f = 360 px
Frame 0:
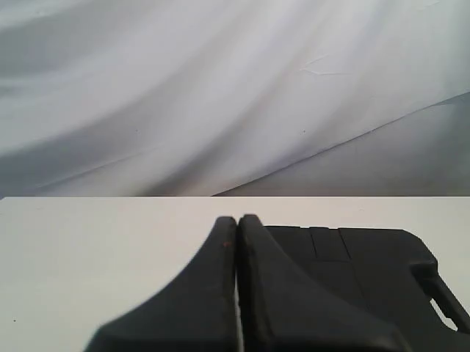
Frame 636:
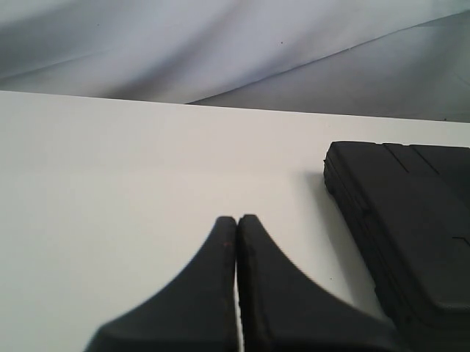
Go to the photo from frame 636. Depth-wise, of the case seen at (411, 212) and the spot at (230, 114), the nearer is the case seen at (411, 212).
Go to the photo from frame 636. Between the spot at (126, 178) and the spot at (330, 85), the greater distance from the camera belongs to the spot at (330, 85).
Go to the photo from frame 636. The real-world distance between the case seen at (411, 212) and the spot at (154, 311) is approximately 0.348 meters.
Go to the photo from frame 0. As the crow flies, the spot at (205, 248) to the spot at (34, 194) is 1.081 meters.
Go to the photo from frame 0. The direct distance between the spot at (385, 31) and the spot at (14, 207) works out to 0.896 meters.
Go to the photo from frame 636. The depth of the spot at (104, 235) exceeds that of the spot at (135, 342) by 0.328 meters.
